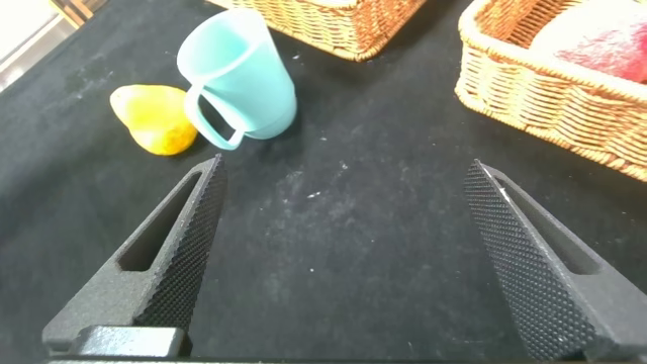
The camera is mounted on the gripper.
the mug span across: 8.8 cm
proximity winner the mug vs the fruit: the mug
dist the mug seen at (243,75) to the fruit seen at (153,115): 12.2 cm
